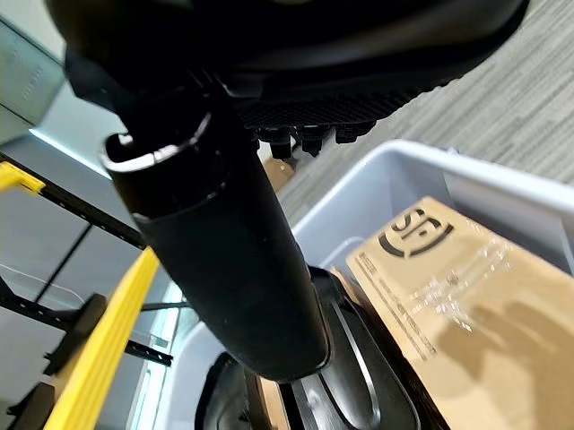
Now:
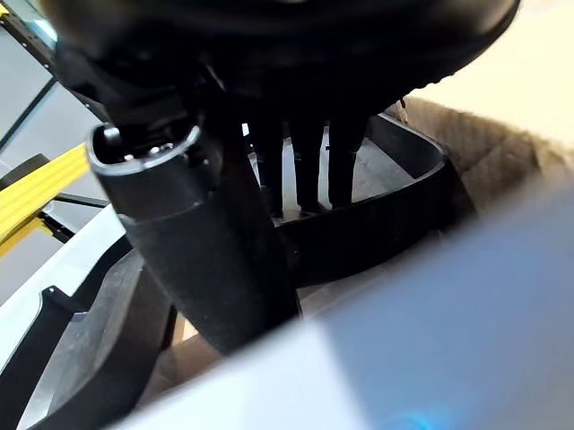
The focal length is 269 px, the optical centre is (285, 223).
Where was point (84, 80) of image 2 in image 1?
on the gripper
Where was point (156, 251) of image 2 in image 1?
on the gripper
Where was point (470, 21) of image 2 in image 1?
on the gripper
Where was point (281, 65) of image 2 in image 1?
on the gripper
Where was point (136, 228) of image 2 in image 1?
on the gripper
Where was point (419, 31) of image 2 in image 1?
on the gripper
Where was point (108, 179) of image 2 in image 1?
on the gripper
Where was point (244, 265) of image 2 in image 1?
on the gripper
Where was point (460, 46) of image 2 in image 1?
on the gripper
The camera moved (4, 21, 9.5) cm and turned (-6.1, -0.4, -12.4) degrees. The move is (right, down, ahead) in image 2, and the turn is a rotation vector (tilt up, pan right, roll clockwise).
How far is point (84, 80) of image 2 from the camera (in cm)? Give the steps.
Same point in image 1: it moves with the camera, so can't triangulate
Depth: about 5.1 cm
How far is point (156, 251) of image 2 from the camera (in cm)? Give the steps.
Same point in image 1: it moves with the camera, so can't triangulate
Depth: about 6.5 cm
